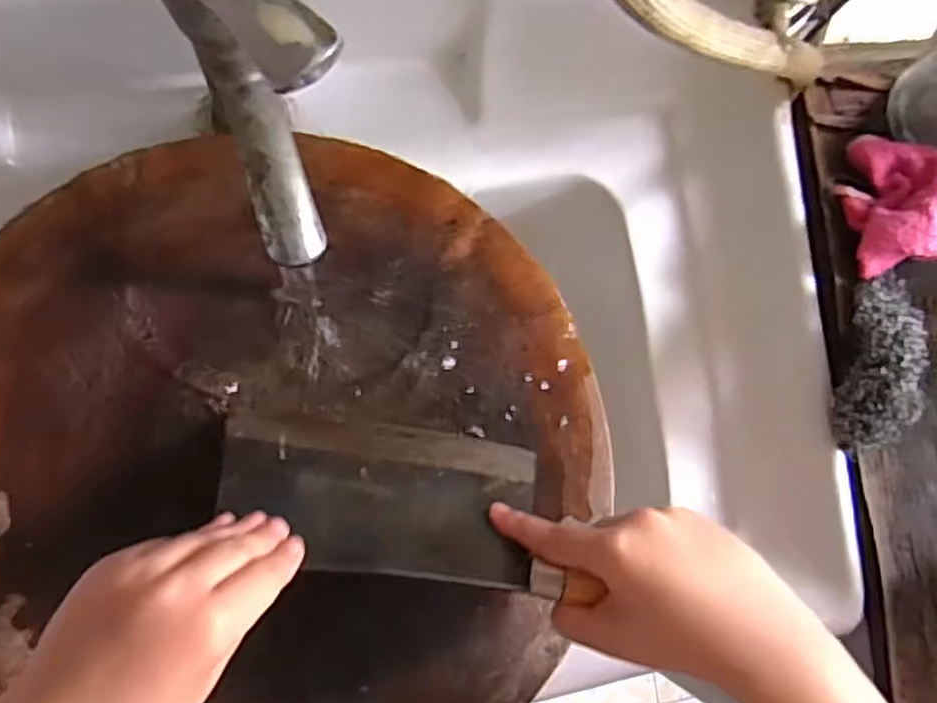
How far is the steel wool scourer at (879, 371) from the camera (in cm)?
44.7
